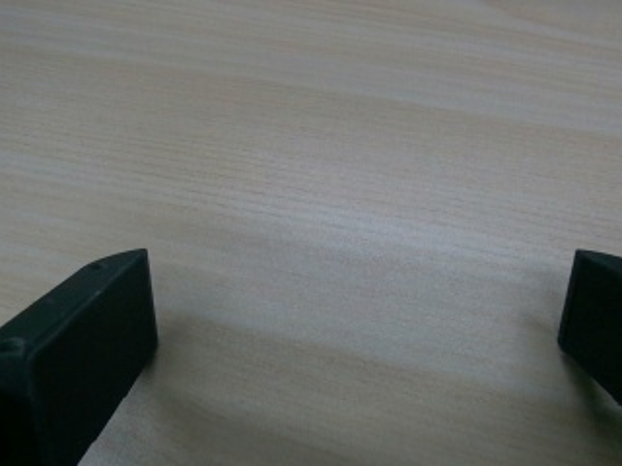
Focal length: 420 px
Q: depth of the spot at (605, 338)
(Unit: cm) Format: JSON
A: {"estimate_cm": 8.7}
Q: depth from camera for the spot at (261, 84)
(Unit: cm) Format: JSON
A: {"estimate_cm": 18.7}
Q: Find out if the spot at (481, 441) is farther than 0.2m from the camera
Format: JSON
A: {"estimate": false}
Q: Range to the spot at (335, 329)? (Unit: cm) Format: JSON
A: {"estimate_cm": 13.5}
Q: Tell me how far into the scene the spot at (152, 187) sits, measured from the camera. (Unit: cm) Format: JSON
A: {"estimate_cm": 16.3}
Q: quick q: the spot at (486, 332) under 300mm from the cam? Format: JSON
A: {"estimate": true}
